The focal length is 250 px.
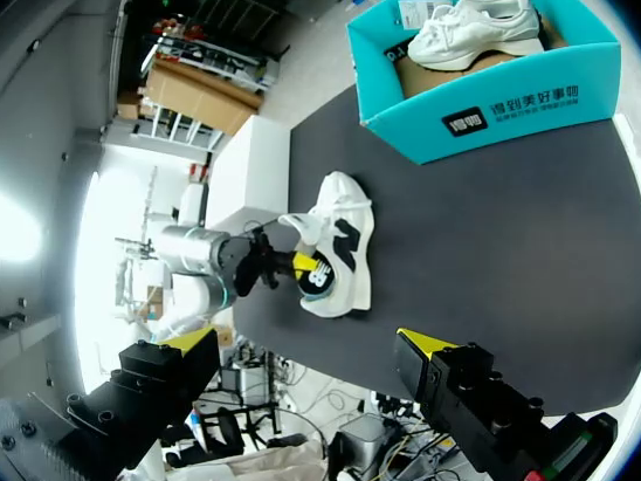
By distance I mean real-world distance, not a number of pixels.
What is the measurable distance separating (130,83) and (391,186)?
5.307m

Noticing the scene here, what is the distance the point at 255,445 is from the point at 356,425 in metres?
1.726

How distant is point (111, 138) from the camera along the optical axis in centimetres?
334.9

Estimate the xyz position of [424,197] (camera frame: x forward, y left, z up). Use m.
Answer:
(0.390, -0.176, 0.074)

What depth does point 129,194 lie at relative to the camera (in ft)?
11.819

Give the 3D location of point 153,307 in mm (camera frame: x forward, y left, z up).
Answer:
(3402, 2814, -1125)

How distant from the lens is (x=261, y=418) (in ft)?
6.196

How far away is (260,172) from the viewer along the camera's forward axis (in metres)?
0.657

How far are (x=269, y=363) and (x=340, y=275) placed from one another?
1870 mm

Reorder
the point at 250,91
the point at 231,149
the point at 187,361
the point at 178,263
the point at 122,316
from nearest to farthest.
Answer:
the point at 187,361, the point at 178,263, the point at 231,149, the point at 122,316, the point at 250,91

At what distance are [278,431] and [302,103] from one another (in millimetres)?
3218

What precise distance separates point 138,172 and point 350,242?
5104 mm

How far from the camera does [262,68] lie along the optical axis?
2.861 meters

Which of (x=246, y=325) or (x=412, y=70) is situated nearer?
(x=412, y=70)

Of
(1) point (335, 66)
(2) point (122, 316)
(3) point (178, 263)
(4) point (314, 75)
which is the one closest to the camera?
(3) point (178, 263)

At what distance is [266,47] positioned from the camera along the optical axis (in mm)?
3552

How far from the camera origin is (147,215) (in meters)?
3.313

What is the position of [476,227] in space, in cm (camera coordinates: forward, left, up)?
(31.5, -23.2, 2.0)

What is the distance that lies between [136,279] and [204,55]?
3.681 meters

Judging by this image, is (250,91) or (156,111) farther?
(156,111)

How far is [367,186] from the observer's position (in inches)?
19.32

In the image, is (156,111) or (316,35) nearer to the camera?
(316,35)

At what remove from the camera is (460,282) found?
32.5cm
